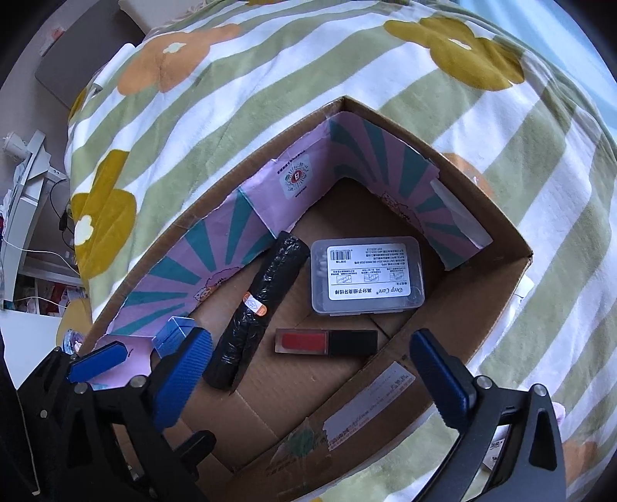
<question>For this image, determine the depth of the spot at pixel x=472, y=346. [millimeters] No need to be exact. Digits only.</question>
<answer>92</answer>
<question>Is the camera closer to the cardboard box seen at x=498, y=228 than to the small blue box seen at x=172, y=335?</question>
<answer>yes</answer>
<question>So how far away from us is the green-striped blanket seen at x=270, y=77 in this picture? [millimeters] No need to be exact. Digits only.</question>
<answer>253</answer>
<question>What margin of depth does the spot at pixel x=208, y=178 have over the black cap seen at x=353, y=343? [millimeters] No need to be exact. Digits only.</question>
<answer>64</answer>
<question>I want to know how far the spot at pixel x=388, y=321 is from the camera. [millimeters] No need to be exact. Digits only.</question>
<answer>186</answer>
<question>Checking: how far is the spot at pixel x=319, y=252 from my camera right now? [millimeters] No need to be exact. Digits only.</question>
<answer>179</answer>
<question>Estimate the extra distance from the camera to the spot at pixel x=228, y=369 compared with the spot at pixel x=179, y=263. [millimeters] No need to be exact. Digits only.</question>
<answer>25</answer>
